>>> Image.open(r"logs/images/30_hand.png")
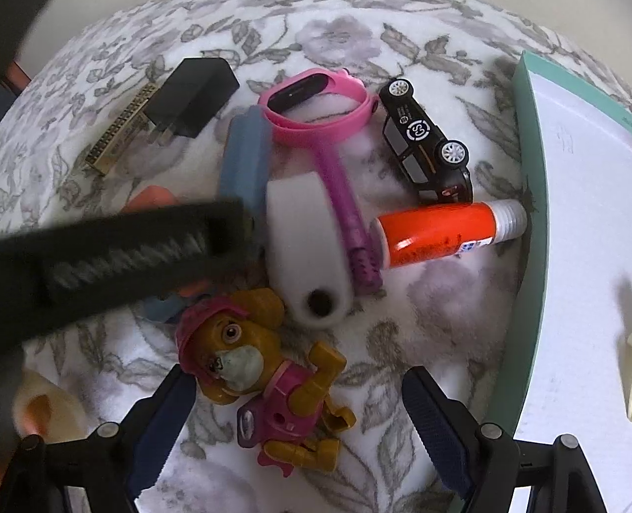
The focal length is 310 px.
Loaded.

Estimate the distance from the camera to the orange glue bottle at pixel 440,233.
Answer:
0.107 m
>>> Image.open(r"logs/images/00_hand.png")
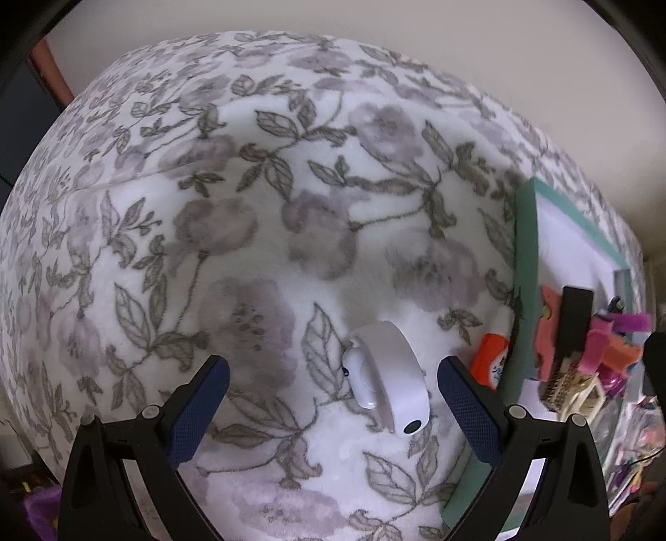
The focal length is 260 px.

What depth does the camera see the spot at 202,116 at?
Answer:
0.180 m
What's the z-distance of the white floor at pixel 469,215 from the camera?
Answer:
0.171 m
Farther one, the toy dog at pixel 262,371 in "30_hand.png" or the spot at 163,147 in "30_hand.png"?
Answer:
the spot at 163,147 in "30_hand.png"
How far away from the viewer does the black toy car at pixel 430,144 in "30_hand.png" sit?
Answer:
0.113 m
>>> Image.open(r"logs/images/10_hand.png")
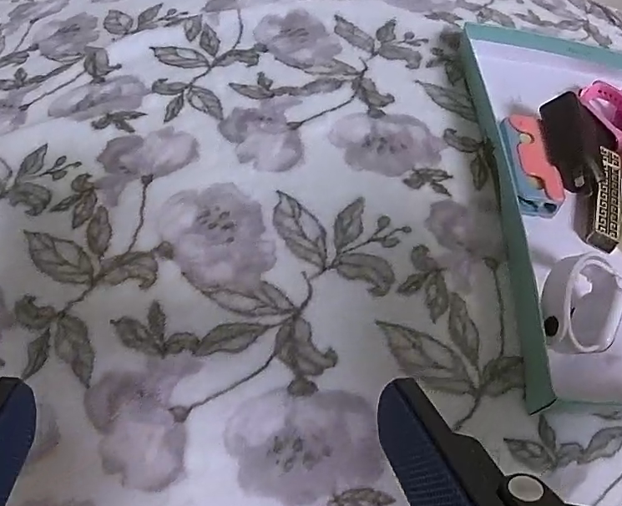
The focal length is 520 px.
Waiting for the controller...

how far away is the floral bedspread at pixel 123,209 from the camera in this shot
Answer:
0.290 m
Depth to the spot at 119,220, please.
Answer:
0.286 m
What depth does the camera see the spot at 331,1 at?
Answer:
0.400 m
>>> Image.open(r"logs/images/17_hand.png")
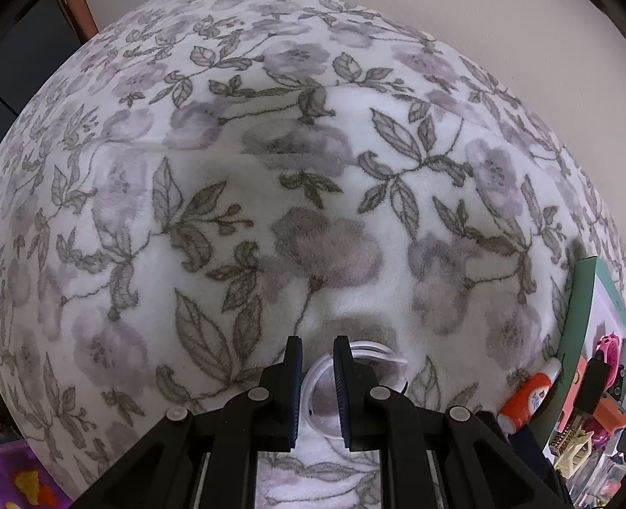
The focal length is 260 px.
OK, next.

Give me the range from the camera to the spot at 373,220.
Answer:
0.157 m
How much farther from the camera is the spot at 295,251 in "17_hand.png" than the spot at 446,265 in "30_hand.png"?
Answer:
0.025 m
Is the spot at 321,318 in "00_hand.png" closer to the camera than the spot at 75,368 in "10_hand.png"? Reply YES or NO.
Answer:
YES
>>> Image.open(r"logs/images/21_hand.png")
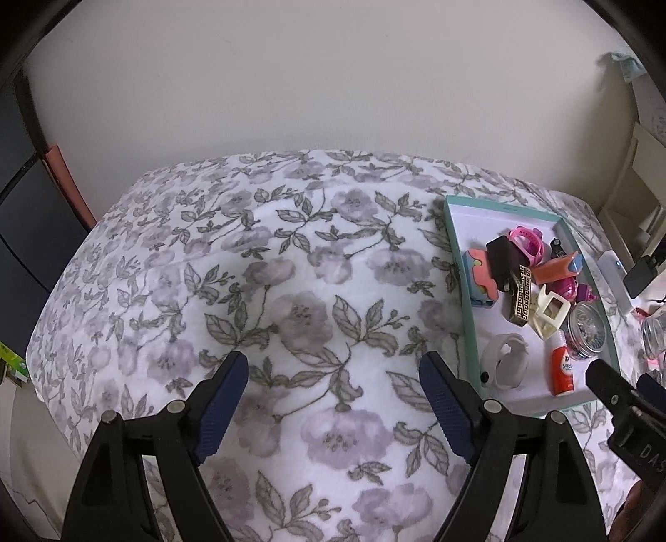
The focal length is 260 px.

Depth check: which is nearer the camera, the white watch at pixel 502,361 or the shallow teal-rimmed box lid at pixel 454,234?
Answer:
the white watch
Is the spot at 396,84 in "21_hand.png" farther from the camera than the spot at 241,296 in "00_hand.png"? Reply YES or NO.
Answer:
YES
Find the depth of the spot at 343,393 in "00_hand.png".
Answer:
0.140 m
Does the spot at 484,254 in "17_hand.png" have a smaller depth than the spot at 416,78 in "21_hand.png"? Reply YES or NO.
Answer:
YES
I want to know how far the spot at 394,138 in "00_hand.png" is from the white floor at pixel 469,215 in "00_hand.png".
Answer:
0.087 m
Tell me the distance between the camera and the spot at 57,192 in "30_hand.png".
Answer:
0.181 m
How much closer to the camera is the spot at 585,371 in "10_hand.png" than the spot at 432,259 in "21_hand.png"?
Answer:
0.042 m
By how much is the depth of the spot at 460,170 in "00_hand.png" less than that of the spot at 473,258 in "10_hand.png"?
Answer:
0.106 m
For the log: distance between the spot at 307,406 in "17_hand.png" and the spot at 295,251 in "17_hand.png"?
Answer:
0.088 m
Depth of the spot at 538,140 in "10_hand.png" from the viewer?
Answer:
0.306 m
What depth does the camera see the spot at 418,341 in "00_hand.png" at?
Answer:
0.149 m
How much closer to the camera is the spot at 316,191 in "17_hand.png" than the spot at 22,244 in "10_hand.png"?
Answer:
0.114 m
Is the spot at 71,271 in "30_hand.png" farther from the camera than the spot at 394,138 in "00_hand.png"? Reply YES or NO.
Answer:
NO
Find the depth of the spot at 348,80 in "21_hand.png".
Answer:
0.363 m
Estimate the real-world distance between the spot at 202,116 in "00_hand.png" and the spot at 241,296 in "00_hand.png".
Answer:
0.184 m
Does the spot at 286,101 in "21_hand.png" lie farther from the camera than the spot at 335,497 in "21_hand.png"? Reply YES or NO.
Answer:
YES
